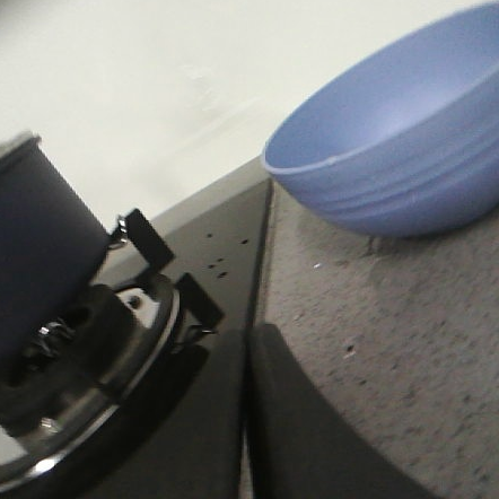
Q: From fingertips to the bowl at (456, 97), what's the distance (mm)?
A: 137 mm
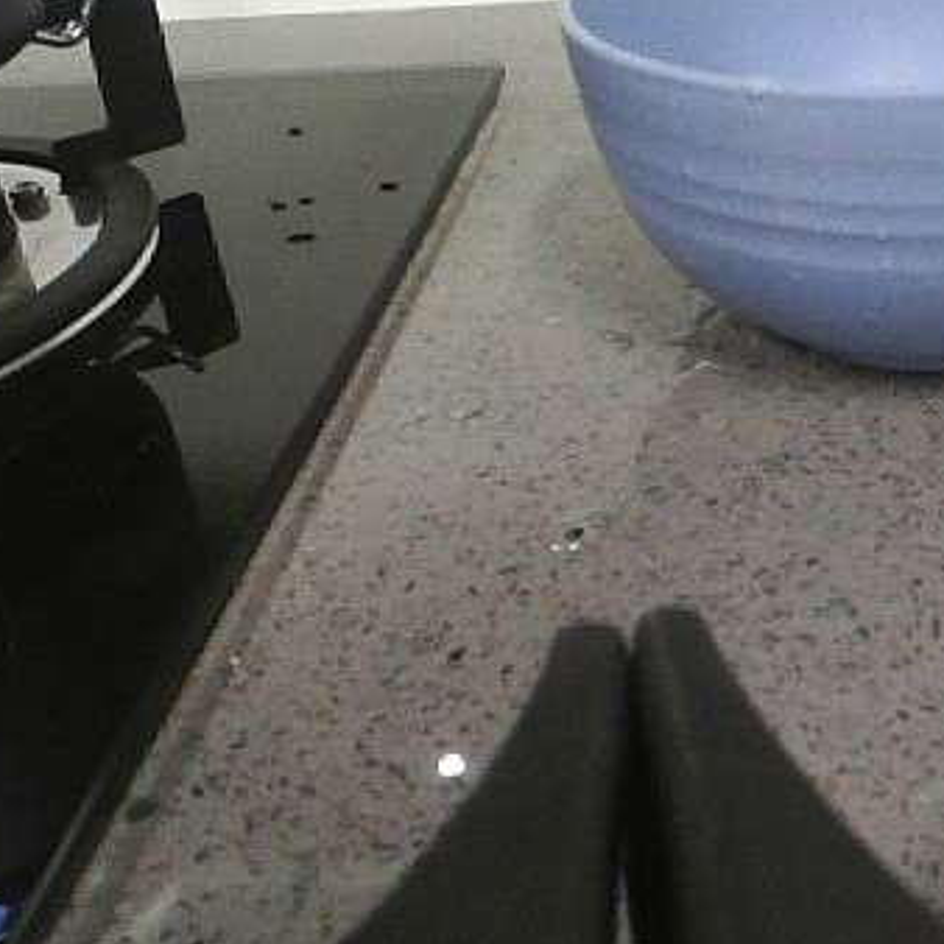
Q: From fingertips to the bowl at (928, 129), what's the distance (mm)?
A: 125 mm
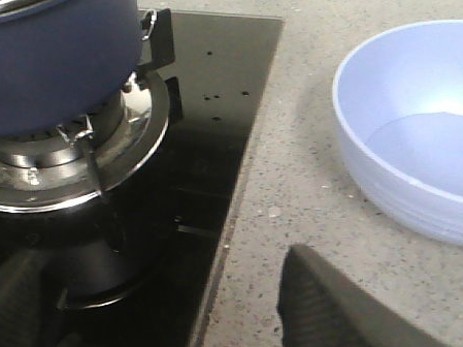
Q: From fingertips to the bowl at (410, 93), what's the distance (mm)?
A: 277 mm
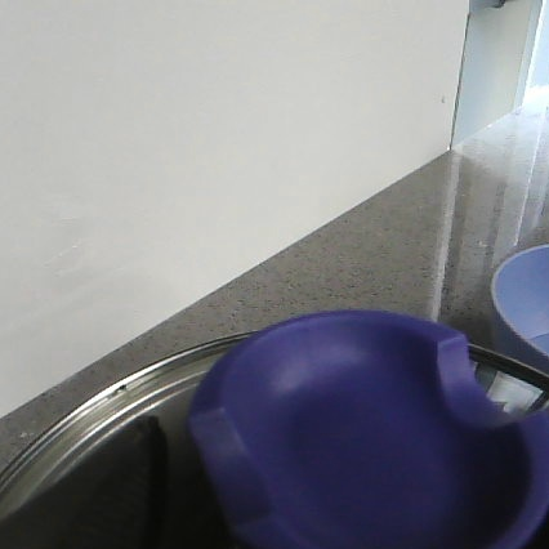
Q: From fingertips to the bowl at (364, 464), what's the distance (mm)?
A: 10 mm
